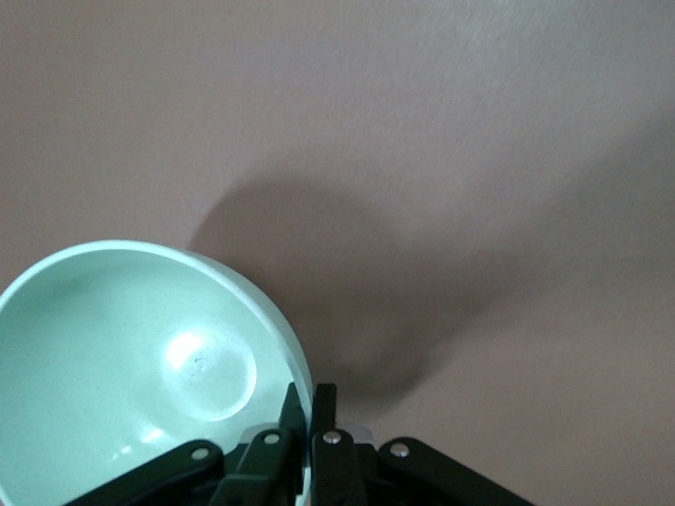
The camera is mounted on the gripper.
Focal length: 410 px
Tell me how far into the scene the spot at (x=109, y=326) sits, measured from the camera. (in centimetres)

17.4cm.

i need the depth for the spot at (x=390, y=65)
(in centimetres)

17.7cm.

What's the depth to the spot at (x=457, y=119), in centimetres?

17.6cm.

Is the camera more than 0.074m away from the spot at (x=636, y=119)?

Yep.

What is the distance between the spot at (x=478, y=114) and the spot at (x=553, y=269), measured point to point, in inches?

3.0in.

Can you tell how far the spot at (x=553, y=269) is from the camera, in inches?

7.1in.

